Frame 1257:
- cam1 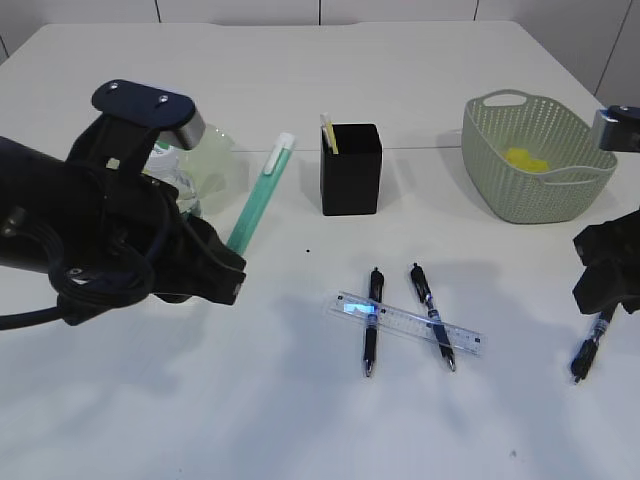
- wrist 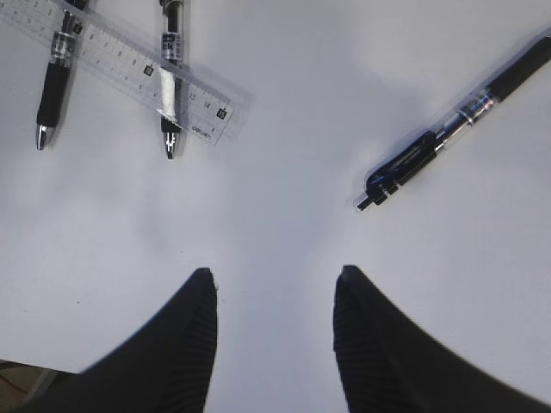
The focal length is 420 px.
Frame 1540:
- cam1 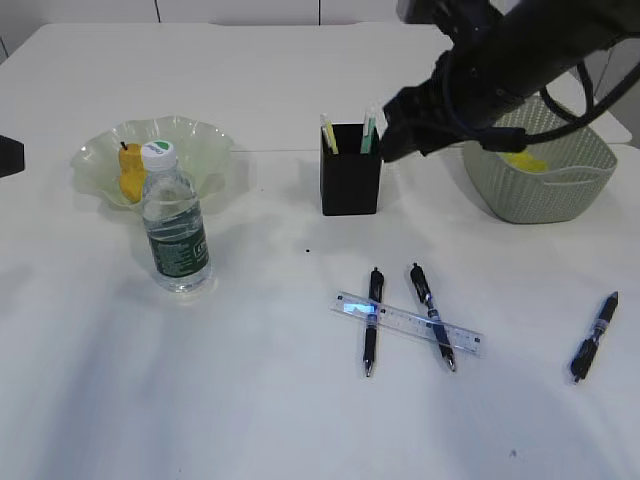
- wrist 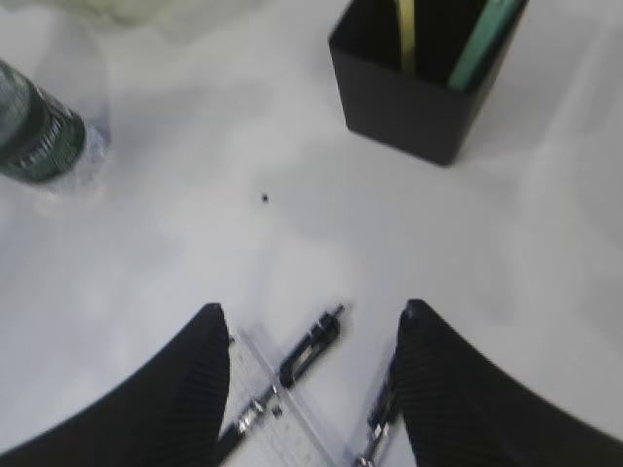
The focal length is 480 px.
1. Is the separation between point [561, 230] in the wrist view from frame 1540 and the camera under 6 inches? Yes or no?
No.
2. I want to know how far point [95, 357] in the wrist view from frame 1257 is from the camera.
11 inches.
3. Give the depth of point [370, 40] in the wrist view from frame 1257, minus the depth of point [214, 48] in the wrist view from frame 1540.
-5 inches.
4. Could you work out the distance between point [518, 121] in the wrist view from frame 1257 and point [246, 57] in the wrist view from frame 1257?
6 inches.
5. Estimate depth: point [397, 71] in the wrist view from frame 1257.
9 inches.
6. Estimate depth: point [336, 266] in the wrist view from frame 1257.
10 inches.
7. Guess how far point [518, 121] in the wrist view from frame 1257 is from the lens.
9 inches.
